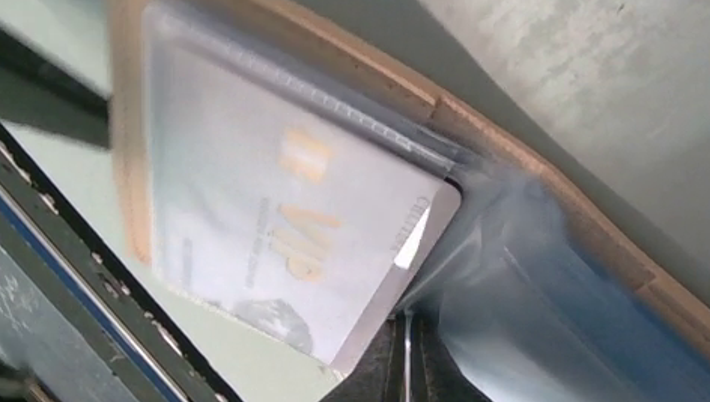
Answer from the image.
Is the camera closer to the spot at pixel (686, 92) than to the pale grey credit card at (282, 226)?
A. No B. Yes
B.
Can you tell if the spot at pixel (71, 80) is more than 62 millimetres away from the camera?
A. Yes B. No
A.
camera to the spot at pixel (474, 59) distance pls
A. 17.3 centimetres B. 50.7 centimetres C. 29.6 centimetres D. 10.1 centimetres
D.
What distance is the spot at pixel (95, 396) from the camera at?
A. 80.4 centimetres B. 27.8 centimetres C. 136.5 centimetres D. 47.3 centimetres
D.
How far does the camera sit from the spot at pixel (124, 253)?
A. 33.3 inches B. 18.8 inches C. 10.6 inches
C.
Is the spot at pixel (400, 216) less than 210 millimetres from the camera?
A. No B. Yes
B.
